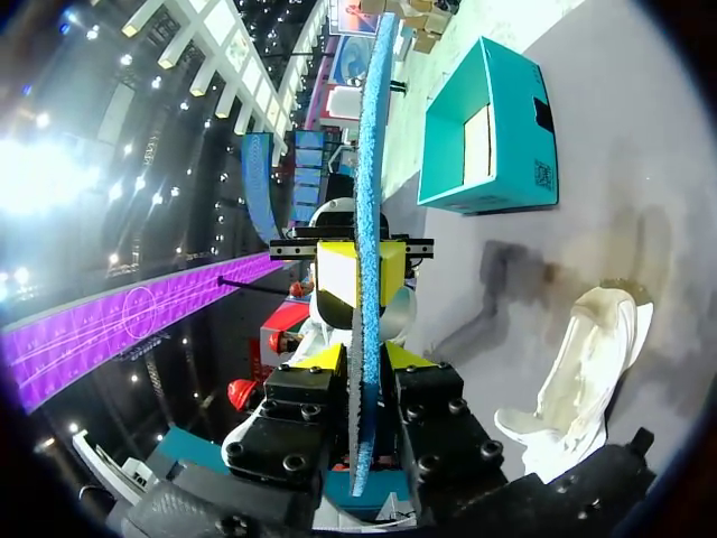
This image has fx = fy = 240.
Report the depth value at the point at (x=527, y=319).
1.1 feet from the camera.
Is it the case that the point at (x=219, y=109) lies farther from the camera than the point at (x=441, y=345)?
Yes
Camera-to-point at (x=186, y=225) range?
17.5 feet or so.
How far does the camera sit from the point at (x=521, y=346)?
It's about 1.1 feet away.
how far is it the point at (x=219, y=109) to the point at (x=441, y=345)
The distance is about 25.9 feet.
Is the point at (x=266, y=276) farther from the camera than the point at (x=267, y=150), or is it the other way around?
I'd go with the point at (x=266, y=276).
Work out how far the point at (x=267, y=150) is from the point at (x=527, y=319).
That's roughly 26.8 feet.
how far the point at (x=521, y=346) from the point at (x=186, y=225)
Roughly 24.2 feet in a straight line.
